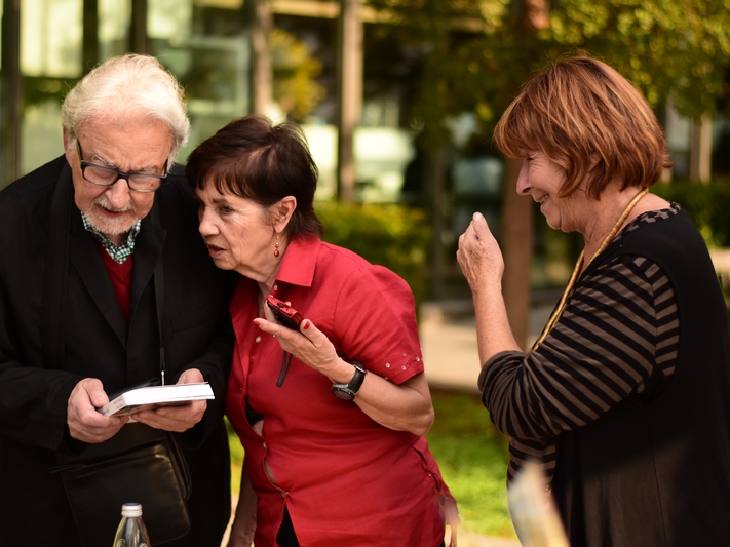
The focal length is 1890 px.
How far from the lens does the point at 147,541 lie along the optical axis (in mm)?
4361

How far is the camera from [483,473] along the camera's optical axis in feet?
37.8

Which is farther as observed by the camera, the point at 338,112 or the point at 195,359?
the point at 338,112

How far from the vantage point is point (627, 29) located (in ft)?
35.0

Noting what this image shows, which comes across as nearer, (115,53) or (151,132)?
(151,132)

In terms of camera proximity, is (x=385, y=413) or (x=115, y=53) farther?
(x=115, y=53)

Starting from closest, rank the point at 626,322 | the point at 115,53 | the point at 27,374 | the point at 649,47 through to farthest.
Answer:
the point at 626,322, the point at 27,374, the point at 649,47, the point at 115,53

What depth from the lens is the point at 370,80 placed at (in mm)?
21032

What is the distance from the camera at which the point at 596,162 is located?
415 cm

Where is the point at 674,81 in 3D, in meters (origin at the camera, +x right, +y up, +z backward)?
(1.80, 1.12, -11.03)

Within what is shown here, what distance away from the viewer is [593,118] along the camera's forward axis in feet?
13.5

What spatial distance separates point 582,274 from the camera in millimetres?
4131

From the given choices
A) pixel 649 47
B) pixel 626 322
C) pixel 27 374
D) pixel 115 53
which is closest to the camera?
pixel 626 322

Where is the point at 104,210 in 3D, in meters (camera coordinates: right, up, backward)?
(-0.65, 0.16, -4.73)

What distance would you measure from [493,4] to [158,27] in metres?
5.51

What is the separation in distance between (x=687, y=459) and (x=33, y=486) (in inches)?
68.7

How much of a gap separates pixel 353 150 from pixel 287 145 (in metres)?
15.7

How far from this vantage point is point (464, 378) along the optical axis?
1640 cm

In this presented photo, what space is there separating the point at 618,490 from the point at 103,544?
131 centimetres

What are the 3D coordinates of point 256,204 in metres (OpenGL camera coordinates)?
(-0.28, 0.18, -4.94)

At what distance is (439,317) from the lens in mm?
22005

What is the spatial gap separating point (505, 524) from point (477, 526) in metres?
0.20

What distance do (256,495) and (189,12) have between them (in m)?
12.2
